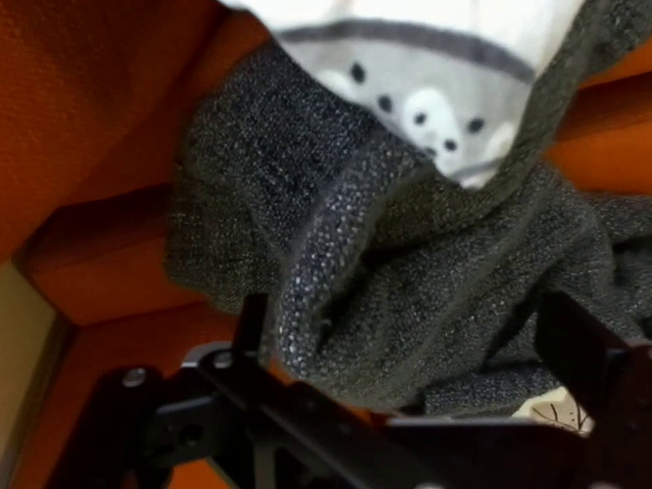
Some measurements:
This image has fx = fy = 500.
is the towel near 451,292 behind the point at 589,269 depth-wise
no

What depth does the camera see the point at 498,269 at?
~29.4 cm

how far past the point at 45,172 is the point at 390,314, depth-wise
~3.7 cm

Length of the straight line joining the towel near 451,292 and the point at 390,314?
~3.4 cm

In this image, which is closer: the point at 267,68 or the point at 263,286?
the point at 267,68

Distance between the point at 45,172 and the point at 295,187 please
~11.5 cm

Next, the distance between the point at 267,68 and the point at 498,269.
~17.2 cm

